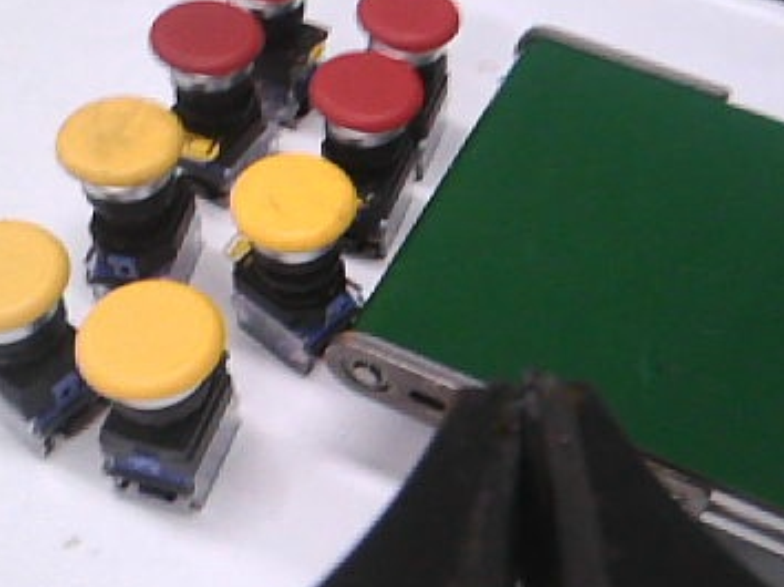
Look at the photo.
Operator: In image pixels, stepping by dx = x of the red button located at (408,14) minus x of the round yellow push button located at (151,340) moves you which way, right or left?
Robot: right
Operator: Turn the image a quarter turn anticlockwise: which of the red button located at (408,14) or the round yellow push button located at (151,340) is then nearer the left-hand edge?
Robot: the red button
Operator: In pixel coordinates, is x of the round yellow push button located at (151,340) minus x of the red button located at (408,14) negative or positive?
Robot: negative
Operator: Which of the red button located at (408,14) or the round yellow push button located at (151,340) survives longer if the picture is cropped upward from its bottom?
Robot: the red button
